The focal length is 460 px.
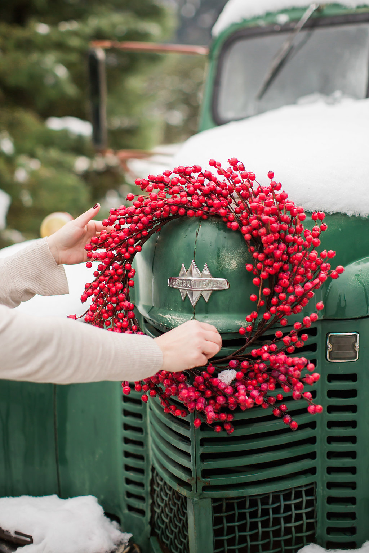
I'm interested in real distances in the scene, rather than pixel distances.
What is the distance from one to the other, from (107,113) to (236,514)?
7458mm

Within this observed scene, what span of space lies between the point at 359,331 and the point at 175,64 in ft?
51.0

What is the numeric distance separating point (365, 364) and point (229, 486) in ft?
1.78

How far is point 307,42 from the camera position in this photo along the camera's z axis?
2.29m

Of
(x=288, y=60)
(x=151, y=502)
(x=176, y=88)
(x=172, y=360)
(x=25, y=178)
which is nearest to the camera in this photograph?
(x=172, y=360)

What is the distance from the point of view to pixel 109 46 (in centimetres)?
281

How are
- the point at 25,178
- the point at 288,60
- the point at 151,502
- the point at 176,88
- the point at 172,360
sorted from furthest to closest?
1. the point at 176,88
2. the point at 25,178
3. the point at 288,60
4. the point at 151,502
5. the point at 172,360

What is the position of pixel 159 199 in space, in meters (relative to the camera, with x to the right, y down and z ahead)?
(-0.07, -0.22, 1.33)

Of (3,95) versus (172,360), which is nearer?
(172,360)

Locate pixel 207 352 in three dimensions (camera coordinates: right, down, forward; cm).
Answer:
(6, 19, 117)

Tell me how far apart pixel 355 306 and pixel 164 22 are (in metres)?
7.97

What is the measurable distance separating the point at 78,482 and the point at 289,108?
1828 mm

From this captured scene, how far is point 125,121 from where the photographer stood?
834 cm

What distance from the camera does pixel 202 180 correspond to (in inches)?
49.7

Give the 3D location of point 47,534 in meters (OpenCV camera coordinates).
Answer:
(-0.47, 0.88, 1.58)

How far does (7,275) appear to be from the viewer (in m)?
1.52

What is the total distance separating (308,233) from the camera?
3.89 feet

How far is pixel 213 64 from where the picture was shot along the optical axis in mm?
2758

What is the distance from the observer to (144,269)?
143 cm

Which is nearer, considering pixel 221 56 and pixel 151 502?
pixel 151 502

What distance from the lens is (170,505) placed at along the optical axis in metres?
1.53

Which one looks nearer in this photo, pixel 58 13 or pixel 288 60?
pixel 288 60

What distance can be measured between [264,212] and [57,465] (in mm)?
1280
